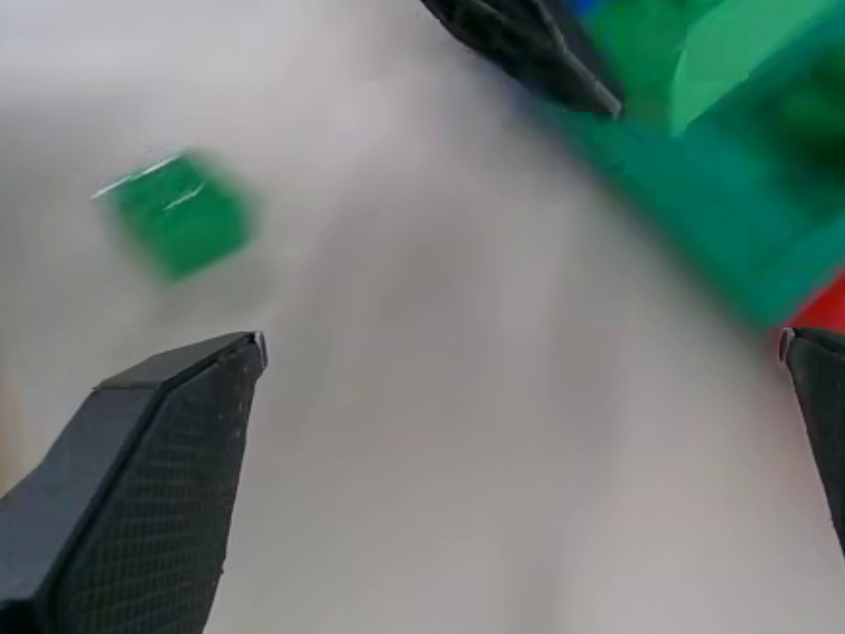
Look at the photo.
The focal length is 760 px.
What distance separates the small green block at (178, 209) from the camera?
22.2 cm
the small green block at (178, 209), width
3.2 cm
